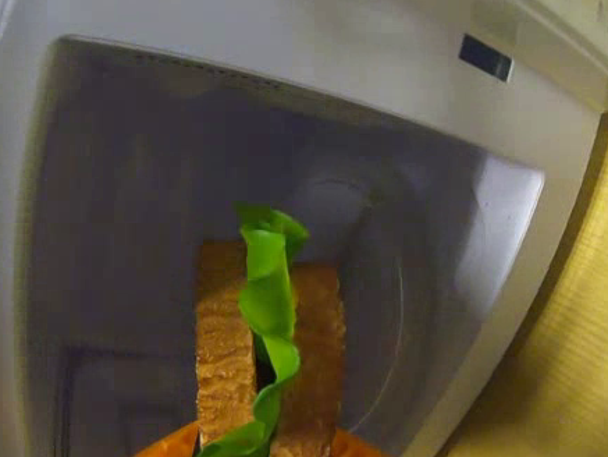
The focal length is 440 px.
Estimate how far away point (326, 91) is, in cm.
10.6
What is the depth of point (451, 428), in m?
0.195
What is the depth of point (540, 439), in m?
0.158
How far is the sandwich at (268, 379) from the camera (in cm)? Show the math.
Physical size ≈ 3.8 cm
Opposite edges: (197, 377), (343, 382)
Size in the image = √((343 − 197)² + (382 − 377)²) = 146 px
Distance from the camera = focal length × physical size ÷ size in the image = 440 × 3.8 ÷ 146 = 11.5 cm
